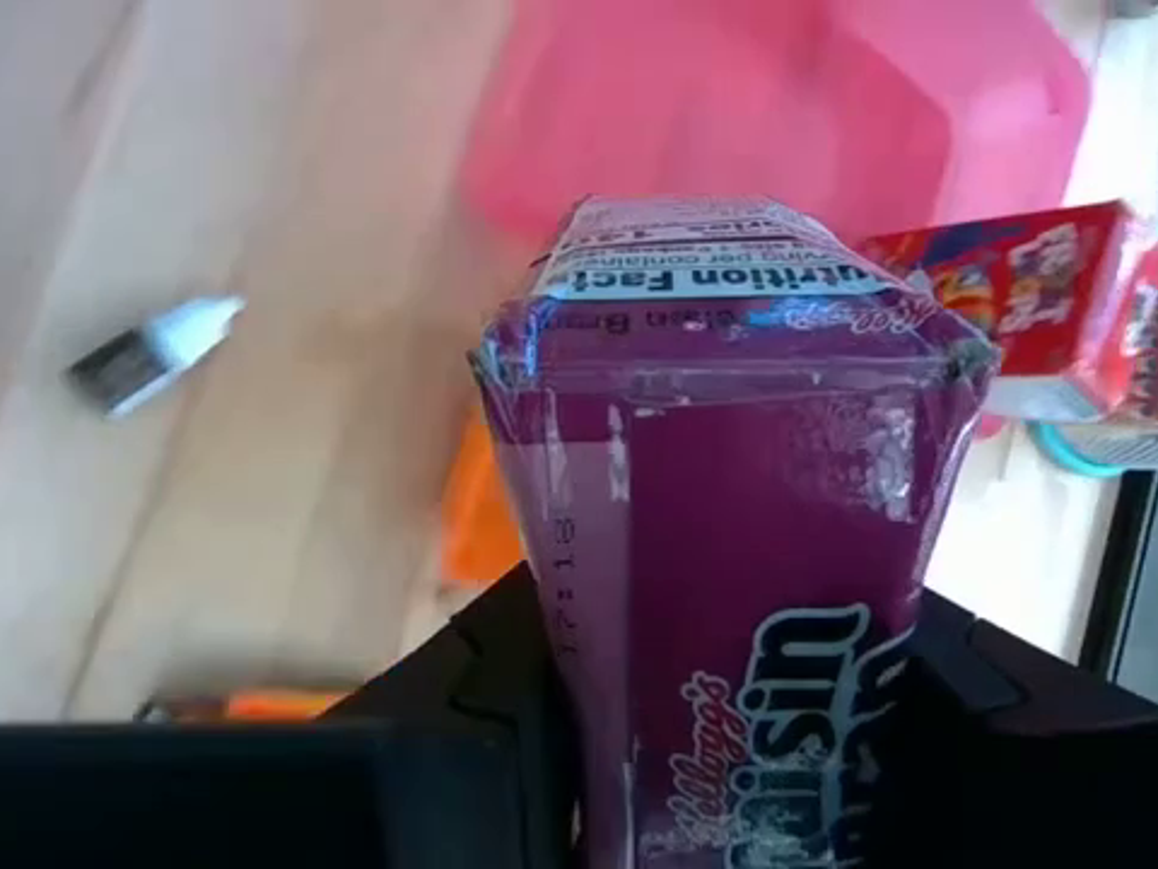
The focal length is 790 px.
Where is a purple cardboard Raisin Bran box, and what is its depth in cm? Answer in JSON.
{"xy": [734, 387], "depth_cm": 5.9}
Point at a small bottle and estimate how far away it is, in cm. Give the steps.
Location: (155, 351)
Opposite edges: (90, 395), (237, 297)
Span in the image = sqrt((237 - 90)**2 + (395 - 297)**2) = 177 px
Physical span ~ 4.8 cm
Distance = focal length * physical span / span in the image = 790 * 4.8 / 177 = 21.4 cm
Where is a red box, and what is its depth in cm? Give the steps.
Location: (1050, 276)
Opposite edges: (1008, 219), (1038, 419)
Span in the image = sqrt((1038 - 1008)**2 + (419 - 219)**2) = 202 px
Physical span ~ 8.2 cm
Distance = focal length * physical span / span in the image = 790 * 8.2 / 202 = 32.1 cm
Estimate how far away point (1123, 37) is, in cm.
48.8
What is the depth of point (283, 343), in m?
0.257
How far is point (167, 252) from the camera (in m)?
0.238
